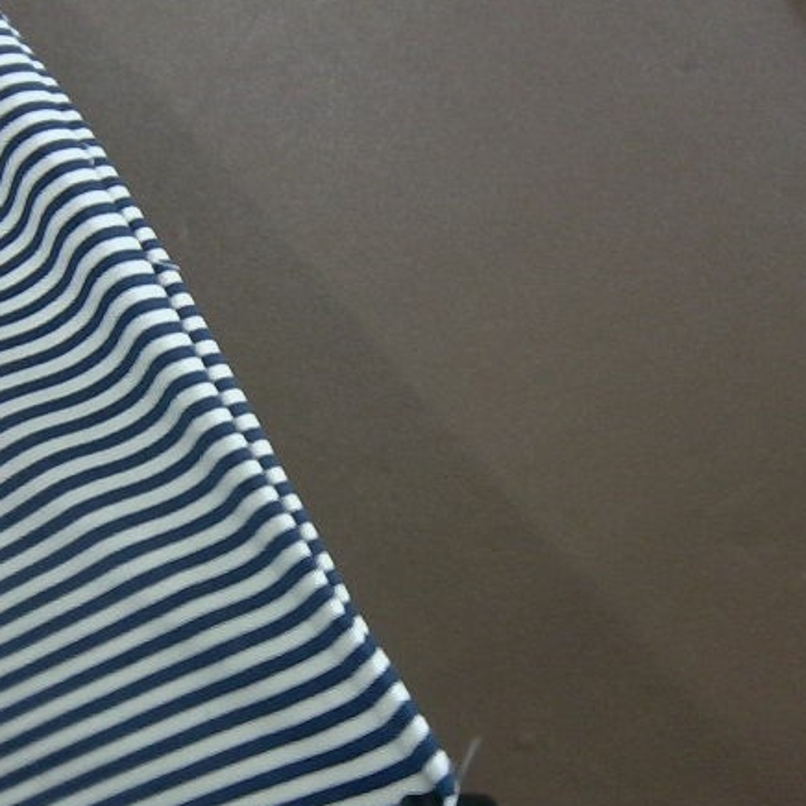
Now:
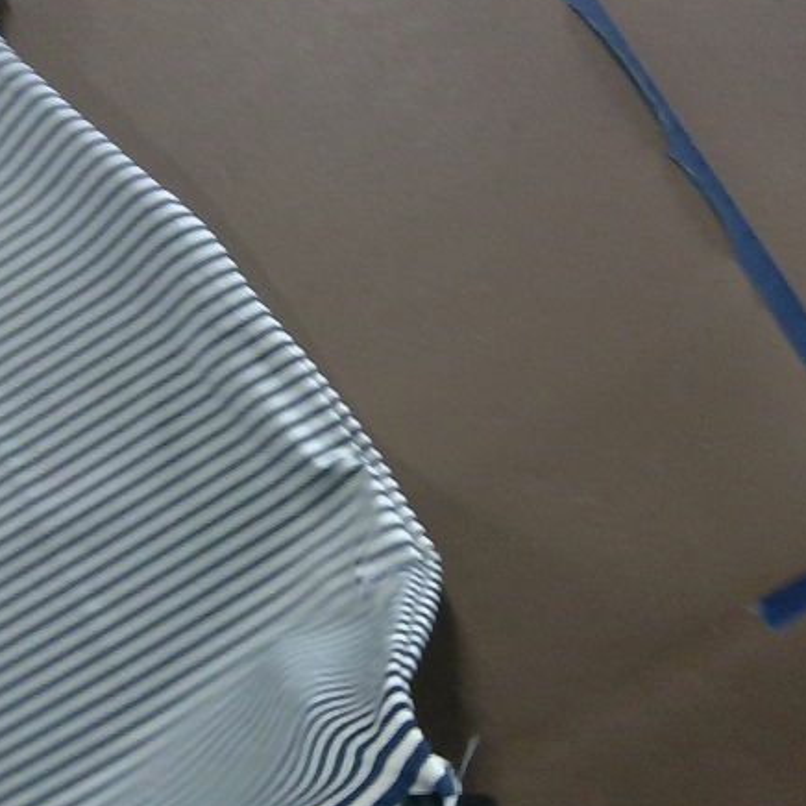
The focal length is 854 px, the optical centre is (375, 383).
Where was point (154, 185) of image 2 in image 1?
moved
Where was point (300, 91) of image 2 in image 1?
[388, 15]
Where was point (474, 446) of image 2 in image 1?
[656, 500]
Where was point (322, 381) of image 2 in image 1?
moved
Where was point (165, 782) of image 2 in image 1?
out of view
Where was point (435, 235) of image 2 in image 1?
[584, 207]
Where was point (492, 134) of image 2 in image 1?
[654, 73]
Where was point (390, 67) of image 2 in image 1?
out of view
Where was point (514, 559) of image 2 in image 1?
[724, 663]
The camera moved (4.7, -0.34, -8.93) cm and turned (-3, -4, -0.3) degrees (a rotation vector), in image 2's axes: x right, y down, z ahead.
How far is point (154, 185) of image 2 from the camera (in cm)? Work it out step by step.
In image 1: it moved, so can't triangulate
Estimated depth: about 29.9 cm
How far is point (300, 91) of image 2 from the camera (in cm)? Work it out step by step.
In image 1: (388, 15)
Lens distortion: small
With the camera's turn undone = (388, 15) rotated by (3, 4, 0.3) degrees = (451, -41)
Shift in x = 451 - 300 = 151 px
Pixels from centre = 451 - 375 = 76 px
Depth = (focal length * move right - pixels from centre * move ahead) / shift = (854 * 4.7 - 76 * (-8.93)) / 151 = (4013.8 - (-678.68)) / 151 = 4692.48 / 151 = 31.1 cm
